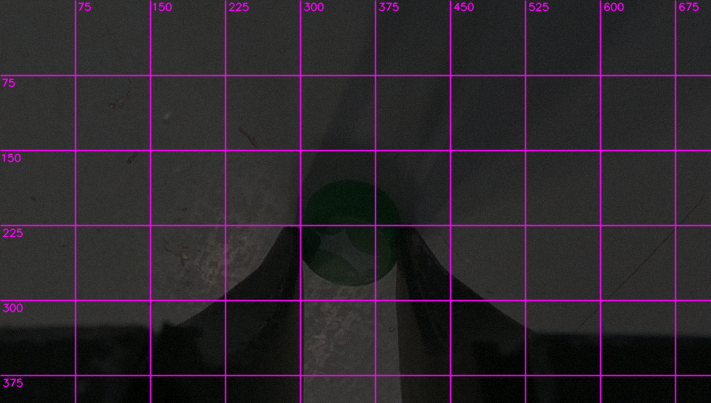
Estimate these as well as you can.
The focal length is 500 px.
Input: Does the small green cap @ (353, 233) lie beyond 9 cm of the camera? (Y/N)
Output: Y
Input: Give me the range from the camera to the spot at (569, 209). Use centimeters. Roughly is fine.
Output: 14 cm
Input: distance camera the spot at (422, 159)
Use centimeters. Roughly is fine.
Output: 14 cm
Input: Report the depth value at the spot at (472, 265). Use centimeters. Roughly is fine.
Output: 16 cm
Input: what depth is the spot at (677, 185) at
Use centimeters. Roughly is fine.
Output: 13 cm
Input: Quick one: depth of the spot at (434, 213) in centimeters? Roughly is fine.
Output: 15 cm
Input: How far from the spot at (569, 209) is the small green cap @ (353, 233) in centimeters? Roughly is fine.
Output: 6 cm
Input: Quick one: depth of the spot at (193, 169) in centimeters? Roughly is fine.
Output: 15 cm
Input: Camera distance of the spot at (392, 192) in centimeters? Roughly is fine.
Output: 14 cm
